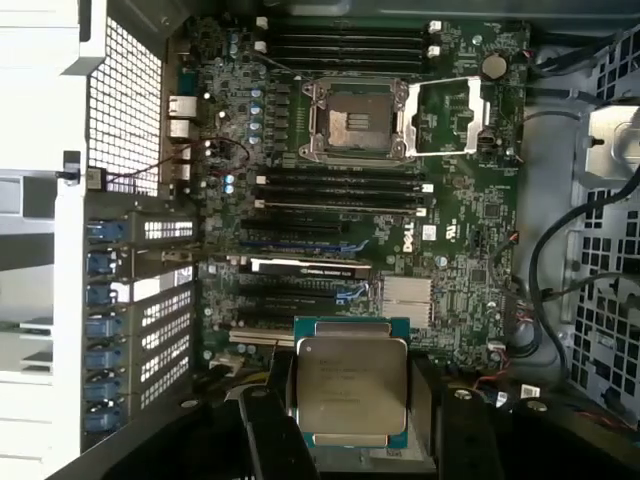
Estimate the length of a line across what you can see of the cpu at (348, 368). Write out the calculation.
True size ≈ 4.9 cm
Edges: (348, 445), (349, 320)
Size in pixels = √((349 − 348)² + (445 − 320)²) = 125 px
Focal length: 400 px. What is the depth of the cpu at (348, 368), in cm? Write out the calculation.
Depth = focal length × true size / size in pixels = 400 × 4.9 / 125 = 15.7 cm
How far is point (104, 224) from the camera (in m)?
0.245
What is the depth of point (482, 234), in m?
0.352
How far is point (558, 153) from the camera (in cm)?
35.8
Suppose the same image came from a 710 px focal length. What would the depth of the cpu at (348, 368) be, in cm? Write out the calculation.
Depth = focal length × true size / size in pixels = 710 × 4.9 / 125 = 27.8 cm
